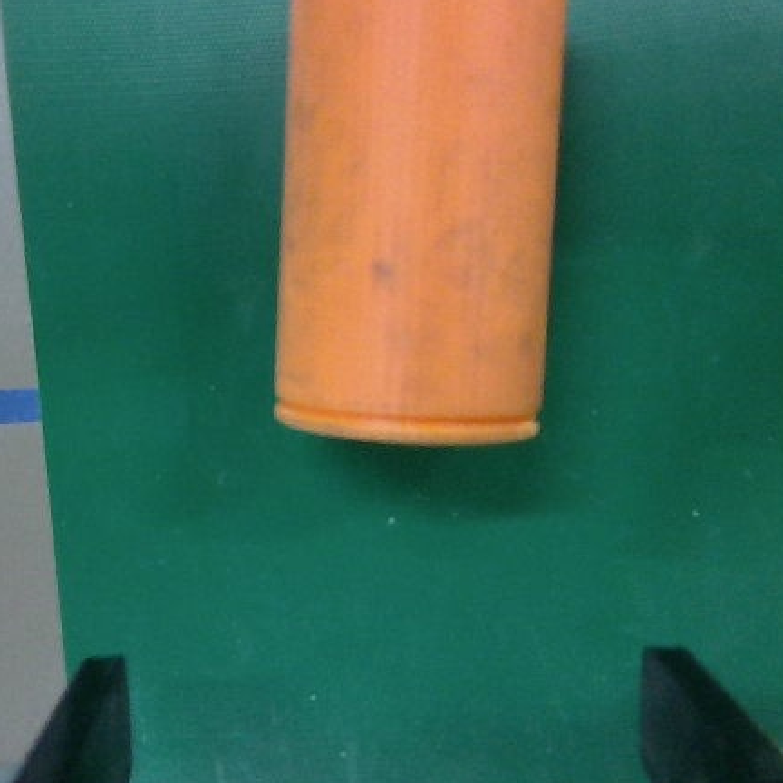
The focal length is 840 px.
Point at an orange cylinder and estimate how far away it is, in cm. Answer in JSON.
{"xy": [425, 33], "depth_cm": 12.6}
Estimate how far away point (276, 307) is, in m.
0.16
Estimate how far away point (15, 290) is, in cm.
24.1
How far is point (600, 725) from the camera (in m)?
0.17
